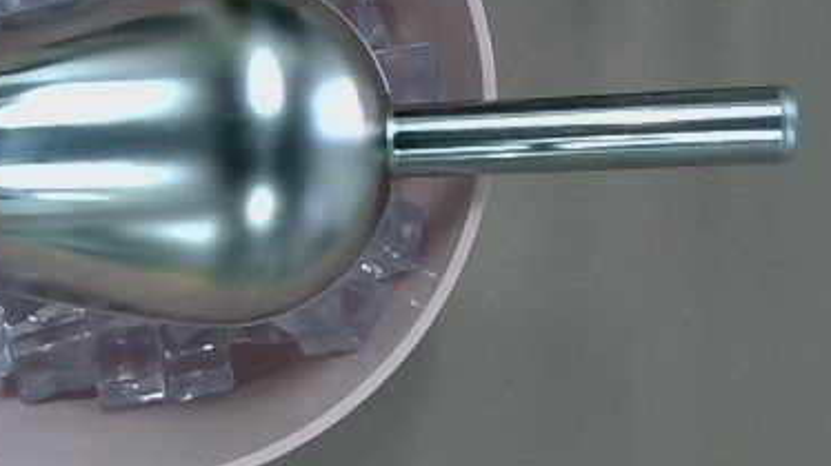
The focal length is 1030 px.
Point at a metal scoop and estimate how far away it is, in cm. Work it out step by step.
Position in the image: (181, 147)
Edge pixels: (273, 315), (331, 7)
Size in pixels = √((331 − 273)² + (315 − 7)²) = 313 px
Actual size ≈ 8.1 cm
Depth = focal length × actual size ÷ size in pixels = 1030 × 8.1 ÷ 313 = 26.7 cm
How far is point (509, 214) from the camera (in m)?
0.37
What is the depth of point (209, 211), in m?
0.26
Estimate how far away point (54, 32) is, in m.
0.27
